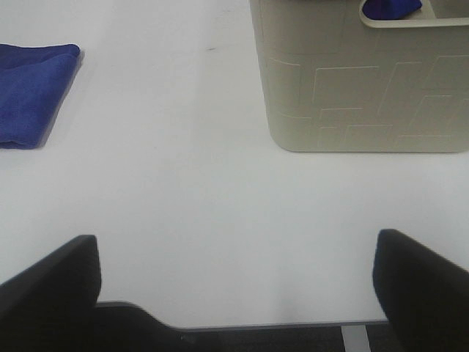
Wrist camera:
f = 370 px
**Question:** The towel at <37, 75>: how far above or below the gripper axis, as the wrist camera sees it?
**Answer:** Up 1.0 cm.

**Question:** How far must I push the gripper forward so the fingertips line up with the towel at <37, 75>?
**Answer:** Approximately 37.5 cm.

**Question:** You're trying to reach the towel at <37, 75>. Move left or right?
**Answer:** Left.

